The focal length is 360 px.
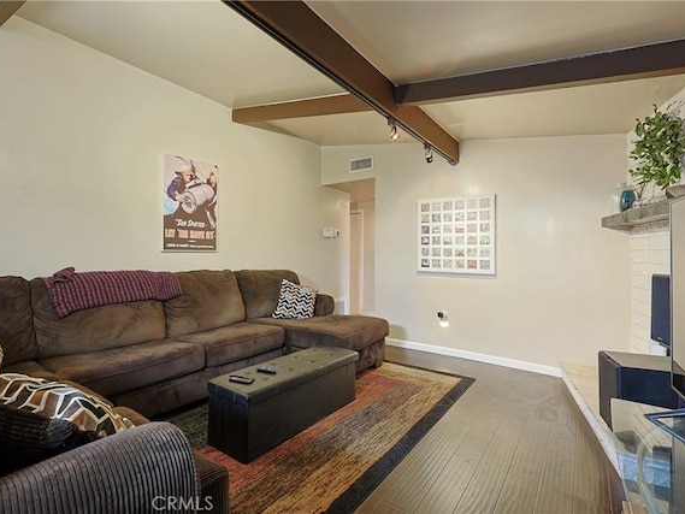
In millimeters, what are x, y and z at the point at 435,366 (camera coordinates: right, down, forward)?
(973, 1155, 3832)

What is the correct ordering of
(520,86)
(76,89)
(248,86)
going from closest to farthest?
(520,86), (76,89), (248,86)

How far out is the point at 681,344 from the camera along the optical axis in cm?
159

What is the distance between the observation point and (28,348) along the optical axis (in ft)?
7.32

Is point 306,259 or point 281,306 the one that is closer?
point 281,306

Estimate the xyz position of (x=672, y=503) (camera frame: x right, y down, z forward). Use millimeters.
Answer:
(1074, 805, 1202)

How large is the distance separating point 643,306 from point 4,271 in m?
4.84

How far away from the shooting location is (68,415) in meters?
0.95

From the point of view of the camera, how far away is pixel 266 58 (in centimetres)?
264

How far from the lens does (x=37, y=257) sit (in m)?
2.56

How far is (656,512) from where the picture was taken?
3.83ft

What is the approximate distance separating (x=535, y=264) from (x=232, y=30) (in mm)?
3416

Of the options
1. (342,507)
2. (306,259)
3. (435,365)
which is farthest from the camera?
(306,259)

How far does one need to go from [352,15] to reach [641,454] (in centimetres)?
240

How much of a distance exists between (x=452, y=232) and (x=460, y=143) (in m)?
1.02

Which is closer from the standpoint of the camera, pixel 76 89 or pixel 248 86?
pixel 76 89

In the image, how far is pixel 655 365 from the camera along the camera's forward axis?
2.14 m

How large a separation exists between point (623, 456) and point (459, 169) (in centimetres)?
325

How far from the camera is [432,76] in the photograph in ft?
8.31

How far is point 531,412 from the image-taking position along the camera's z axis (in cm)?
276

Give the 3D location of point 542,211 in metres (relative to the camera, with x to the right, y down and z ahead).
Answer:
(2.03, -0.47, 3.72)

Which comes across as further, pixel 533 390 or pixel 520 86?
pixel 533 390

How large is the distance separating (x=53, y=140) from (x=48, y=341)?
4.78 feet
